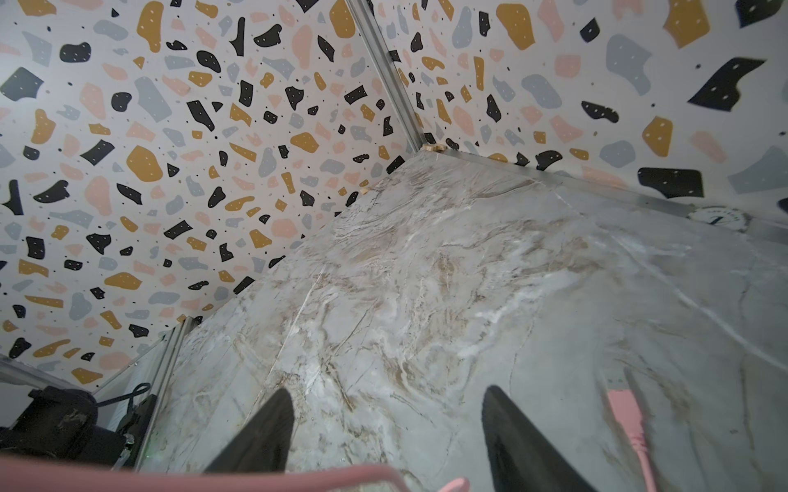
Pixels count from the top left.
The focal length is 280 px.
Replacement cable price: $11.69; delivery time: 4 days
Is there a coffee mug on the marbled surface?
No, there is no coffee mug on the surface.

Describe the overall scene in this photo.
A grey and white marbled surface with brown veins is enclosed by white panels covered in terrazzo-style shapes in black, mustard, pink and grey. Two dark, blurry gripper fingers reach in from the bottom edge, and pink cord is visible nearby. A dark device with a black cable sits at the lower left.

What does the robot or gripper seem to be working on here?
Possibly handling a cable

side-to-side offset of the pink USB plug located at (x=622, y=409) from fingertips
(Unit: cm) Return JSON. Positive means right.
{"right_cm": 16.8}

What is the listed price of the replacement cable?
$11.69

